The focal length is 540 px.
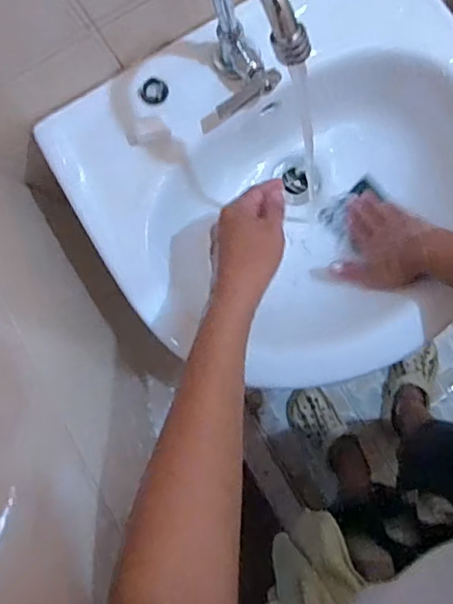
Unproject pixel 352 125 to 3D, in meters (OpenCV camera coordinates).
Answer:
(0.152, -0.214, 0.607)

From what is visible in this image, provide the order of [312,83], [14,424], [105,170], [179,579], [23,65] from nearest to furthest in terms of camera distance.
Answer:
[179,579], [14,424], [23,65], [105,170], [312,83]

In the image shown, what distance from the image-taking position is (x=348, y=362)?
522 mm

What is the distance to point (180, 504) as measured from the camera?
0.351 metres

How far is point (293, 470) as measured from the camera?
124.9 centimetres

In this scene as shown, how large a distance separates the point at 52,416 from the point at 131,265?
0.159m

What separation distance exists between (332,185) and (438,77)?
180mm

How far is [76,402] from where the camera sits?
0.475 m

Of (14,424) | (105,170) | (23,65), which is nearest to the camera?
(14,424)

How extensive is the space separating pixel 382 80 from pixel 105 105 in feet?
0.999

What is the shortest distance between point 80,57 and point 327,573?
0.521m

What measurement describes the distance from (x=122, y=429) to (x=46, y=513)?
0.191 metres

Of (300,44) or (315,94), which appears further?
(315,94)

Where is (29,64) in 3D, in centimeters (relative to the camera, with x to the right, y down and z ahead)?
(-17.5, -21.5, 47.1)

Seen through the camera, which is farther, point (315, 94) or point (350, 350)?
point (315, 94)

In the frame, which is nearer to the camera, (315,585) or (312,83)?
(315,585)

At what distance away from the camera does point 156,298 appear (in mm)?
533

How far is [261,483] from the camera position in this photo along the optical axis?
1253mm

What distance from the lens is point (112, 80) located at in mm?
518

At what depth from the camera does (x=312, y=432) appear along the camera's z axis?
4.028 feet

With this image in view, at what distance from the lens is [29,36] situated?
0.448 m

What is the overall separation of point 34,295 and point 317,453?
87.5 centimetres

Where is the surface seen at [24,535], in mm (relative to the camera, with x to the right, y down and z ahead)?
(-104, 118, 330)
